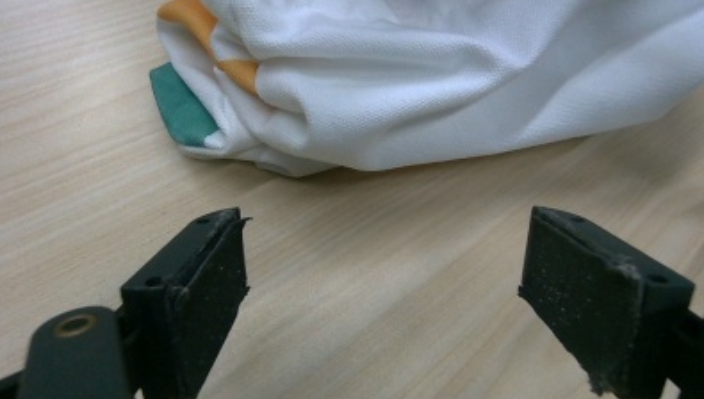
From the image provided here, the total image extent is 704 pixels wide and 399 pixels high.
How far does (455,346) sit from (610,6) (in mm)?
135

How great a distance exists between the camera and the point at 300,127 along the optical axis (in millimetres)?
131

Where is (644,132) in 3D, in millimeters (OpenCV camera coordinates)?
(157, -36, 205)

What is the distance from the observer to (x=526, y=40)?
134mm

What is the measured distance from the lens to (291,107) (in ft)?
0.425

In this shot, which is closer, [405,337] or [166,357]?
[166,357]

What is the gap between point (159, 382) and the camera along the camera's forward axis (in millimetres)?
65

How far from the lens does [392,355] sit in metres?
0.123

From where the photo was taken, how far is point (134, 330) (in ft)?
0.207

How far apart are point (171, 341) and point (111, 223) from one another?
0.313ft

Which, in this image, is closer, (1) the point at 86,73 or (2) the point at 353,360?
(2) the point at 353,360

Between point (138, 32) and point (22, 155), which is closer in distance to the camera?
point (22, 155)

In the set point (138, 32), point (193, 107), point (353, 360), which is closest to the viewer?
point (353, 360)

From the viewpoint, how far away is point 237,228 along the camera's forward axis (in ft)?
0.295

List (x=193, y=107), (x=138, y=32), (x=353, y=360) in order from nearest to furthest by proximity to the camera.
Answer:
(x=353, y=360) → (x=193, y=107) → (x=138, y=32)

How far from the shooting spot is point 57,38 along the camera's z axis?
19.3cm

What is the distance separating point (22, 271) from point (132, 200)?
0.040 meters

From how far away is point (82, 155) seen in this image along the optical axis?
0.506 ft

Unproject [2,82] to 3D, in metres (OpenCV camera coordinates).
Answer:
(-0.156, -0.052, 0.172)

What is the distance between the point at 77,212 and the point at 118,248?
0.023 metres

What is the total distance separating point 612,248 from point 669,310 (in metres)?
0.014

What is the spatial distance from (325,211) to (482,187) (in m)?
0.070

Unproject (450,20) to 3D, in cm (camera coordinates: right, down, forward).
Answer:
(3.5, -6.4, 13.8)
